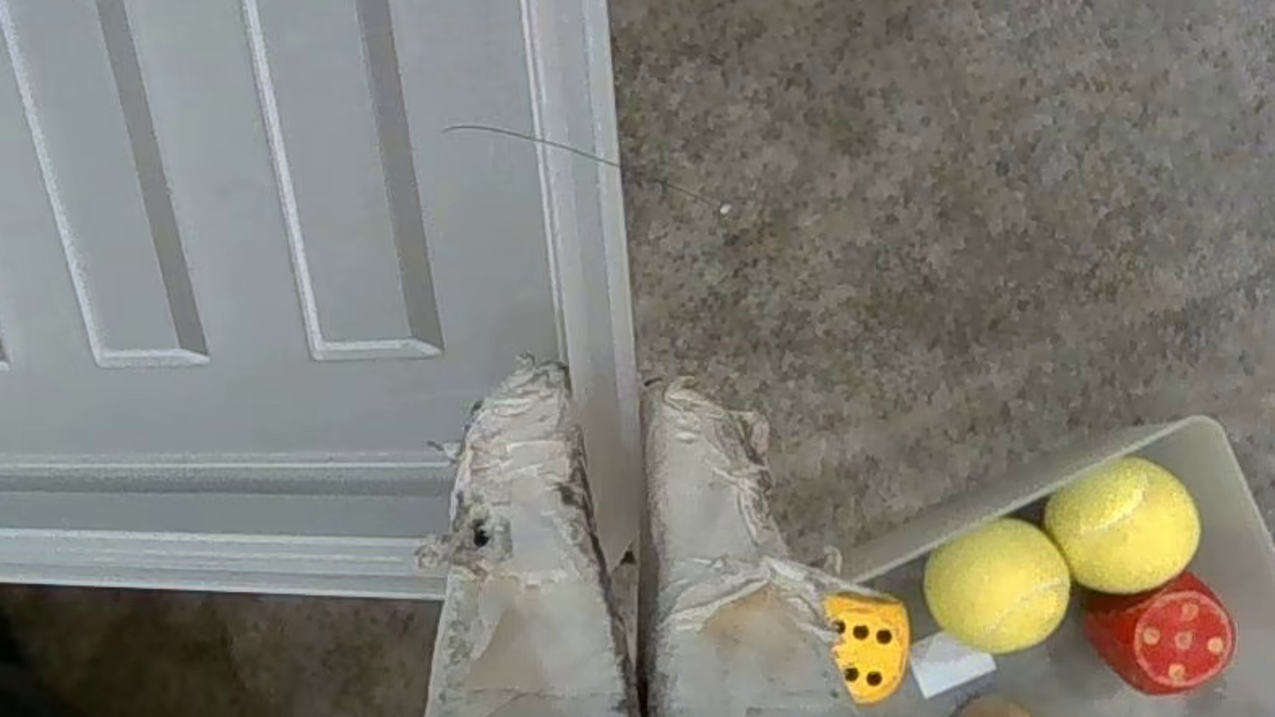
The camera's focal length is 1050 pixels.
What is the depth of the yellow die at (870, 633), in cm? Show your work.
Physical size ≈ 5.3 cm
Endpoints: (863, 596), (884, 698)
Size in pixels = √((884 − 863)² + (698 − 596)²) = 104 px
Depth = focal length × physical size / size in pixels = 1050 × 5.3 / 104 = 53.5 cm
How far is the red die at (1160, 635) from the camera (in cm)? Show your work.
Physical size ≈ 5.3 cm
Endpoints: (1150, 591), (1175, 694)
Size in pixels = √((1175 − 1150)² + (694 − 591)²) = 106 px
Depth = focal length × physical size / size in pixels = 1050 × 5.3 / 106 = 52.5 cm
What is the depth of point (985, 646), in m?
0.512
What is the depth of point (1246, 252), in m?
0.536
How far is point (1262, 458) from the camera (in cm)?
54.7
